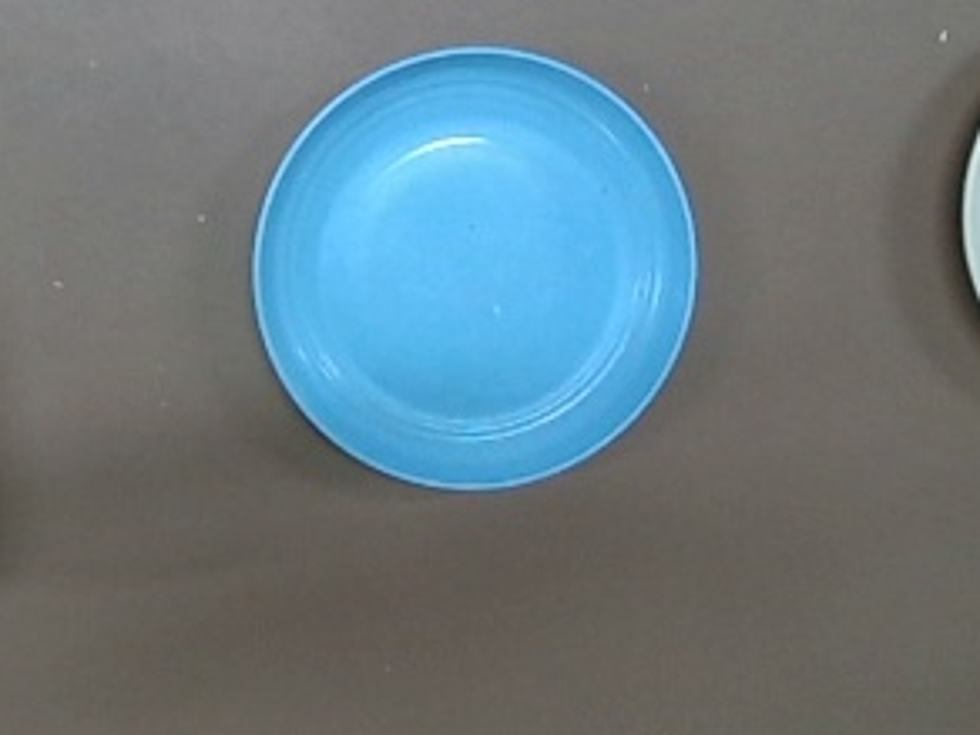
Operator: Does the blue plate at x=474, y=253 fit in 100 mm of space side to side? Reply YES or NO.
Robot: NO
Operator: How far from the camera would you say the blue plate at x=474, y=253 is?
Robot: approx. 59.8 cm
